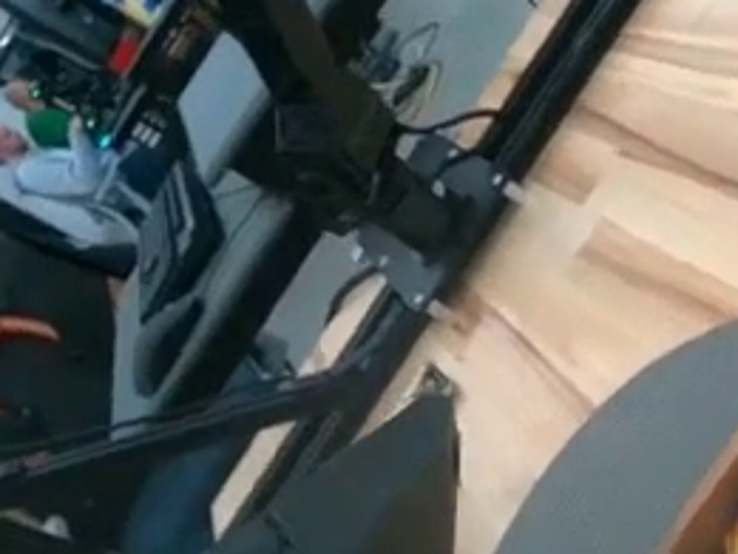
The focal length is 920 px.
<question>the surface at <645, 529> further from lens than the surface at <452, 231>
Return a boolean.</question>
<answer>False</answer>
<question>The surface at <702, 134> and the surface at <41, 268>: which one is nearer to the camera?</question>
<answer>The surface at <702, 134></answer>
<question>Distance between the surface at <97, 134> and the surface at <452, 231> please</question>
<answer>381.9 centimetres</answer>
